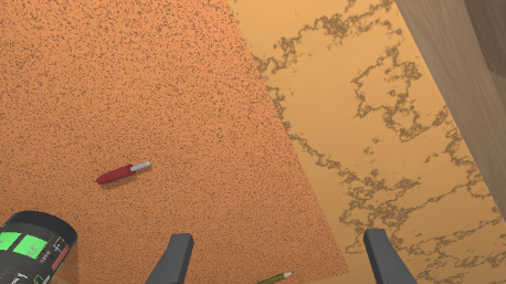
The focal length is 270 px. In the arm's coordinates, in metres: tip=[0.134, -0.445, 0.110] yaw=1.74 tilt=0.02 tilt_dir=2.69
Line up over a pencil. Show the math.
Pencil: pixel (263, 283)
Spot straight below the gripper: (274, 111)
Gap right in the image ~ -0.019 m
Gap up in the image ~ -0.237 m
Image right, in the arm's axes = (cos(yaw), sin(yaw)) = (cos(1.74), sin(1.74)) = (-0.168, 0.986)
Image up, in the arm's axes = (-sin(yaw), cos(yaw)) = (-0.986, -0.168)
Move = gap right * image right + gap up * image up = -0.019 * (-0.168, 0.986) + (-0.237) * (-0.986, -0.168) = (0.237, 0.021) m
Goal = tip + move = (0.134, -0.445) + (0.237, 0.021) = (0.371, -0.424) m
Distance to move = sqrt(0.237**2 + 0.021**2) = 0.238 m
Lined up before the move (within 0.02 m)? 0.238 >= 0.02, so no
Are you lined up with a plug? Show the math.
Plug: pixel (120, 172)
Spot straight below the gripper: (274, 111)
Gap right in the image ~ -0.128 m
Gap up in the image ~ -0.048 m
Image right, in the arm's axes = (cos(yaw), sin(yaw)) = (cos(1.74), sin(1.74)) = (-0.168, 0.986)
Image up, in the arm's axes = (-sin(yaw), cos(yaw)) = (-0.986, -0.168)
Move = gap right * image right + gap up * image up = -0.128 * (-0.168, 0.986) + (-0.048) * (-0.986, -0.168) = (0.069, -0.118) m
Goal = tip + move = (0.134, -0.445) + (0.069, -0.118) = (0.203, -0.563) m
Distance to move = sqrt(0.069**2 + (-0.118)**2) = 0.137 m
Lined up (within 0.02 m)? 0.137 >= 0.02, so no
